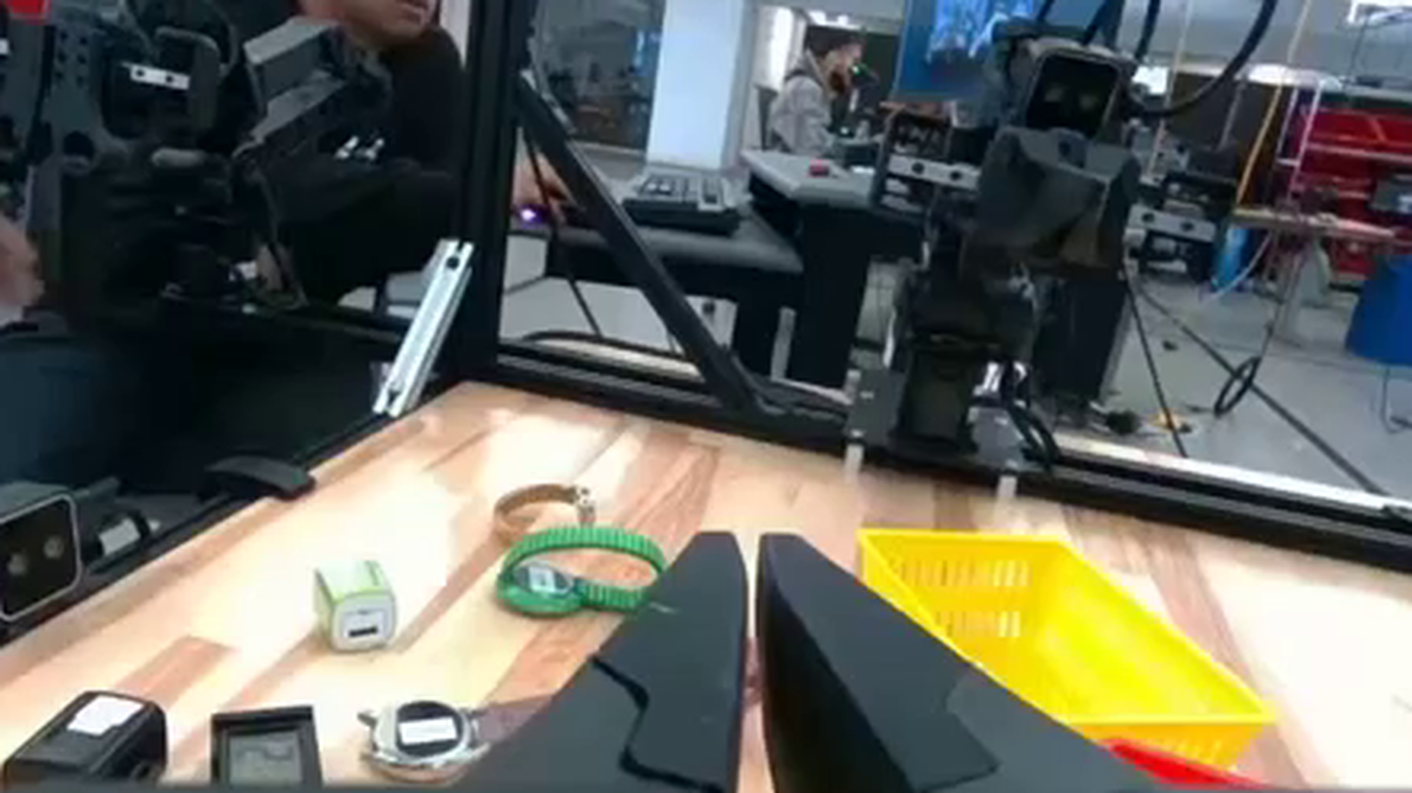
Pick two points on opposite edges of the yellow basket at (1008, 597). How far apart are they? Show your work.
Physical span ≈ 16.0 cm
Edge pixels: (917, 532), (1238, 757)
Span in the image = √((1238 − 917)² + (757 − 532)²) = 392 px
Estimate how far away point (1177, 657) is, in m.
0.42
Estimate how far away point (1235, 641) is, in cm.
55.6
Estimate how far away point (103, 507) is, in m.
0.47
